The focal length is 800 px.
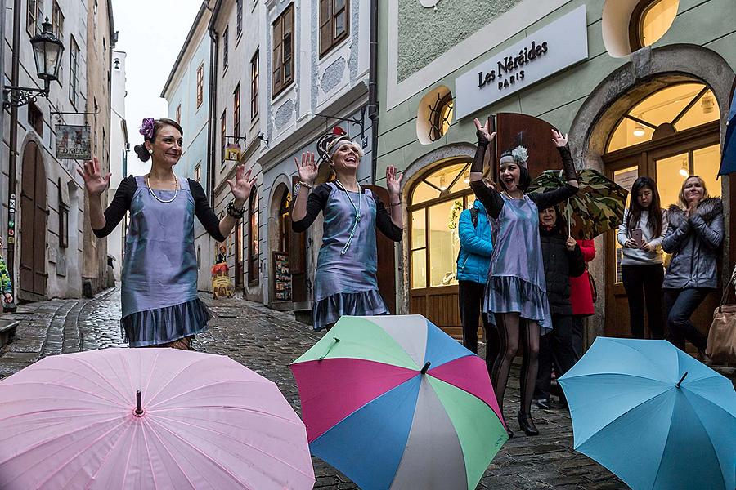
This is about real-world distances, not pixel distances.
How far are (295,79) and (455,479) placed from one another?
1517 centimetres

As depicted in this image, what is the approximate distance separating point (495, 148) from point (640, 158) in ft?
4.77

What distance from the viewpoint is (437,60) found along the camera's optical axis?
36.9 feet

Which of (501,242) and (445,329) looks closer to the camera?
(501,242)

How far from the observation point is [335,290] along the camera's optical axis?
13.8 feet

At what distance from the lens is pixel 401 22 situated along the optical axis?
12.4 metres

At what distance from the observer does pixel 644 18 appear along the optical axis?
8133mm

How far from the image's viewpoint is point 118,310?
48.3 ft

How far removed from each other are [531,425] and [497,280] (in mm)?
948

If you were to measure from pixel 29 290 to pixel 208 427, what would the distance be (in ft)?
44.4

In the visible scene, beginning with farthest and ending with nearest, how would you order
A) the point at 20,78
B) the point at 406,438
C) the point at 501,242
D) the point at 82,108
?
1. the point at 82,108
2. the point at 20,78
3. the point at 501,242
4. the point at 406,438

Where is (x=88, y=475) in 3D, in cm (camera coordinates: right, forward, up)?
(-68, 195, -56)

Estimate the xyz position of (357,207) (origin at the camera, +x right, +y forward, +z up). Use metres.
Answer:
(-0.06, 4.30, 0.21)

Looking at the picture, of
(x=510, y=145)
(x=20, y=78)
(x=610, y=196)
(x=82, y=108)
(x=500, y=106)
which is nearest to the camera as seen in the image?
(x=610, y=196)

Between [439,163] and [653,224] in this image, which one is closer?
[653,224]

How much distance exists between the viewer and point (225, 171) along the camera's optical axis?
2548 centimetres

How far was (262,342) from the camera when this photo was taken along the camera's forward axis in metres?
10.7

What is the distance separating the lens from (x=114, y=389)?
214 centimetres

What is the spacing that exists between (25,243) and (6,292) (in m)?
4.32

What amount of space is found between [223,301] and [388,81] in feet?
30.2

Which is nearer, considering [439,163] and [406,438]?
[406,438]

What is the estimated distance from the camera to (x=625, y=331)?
7941 millimetres

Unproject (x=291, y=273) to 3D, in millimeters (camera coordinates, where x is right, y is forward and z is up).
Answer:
(-1641, 17078, -606)
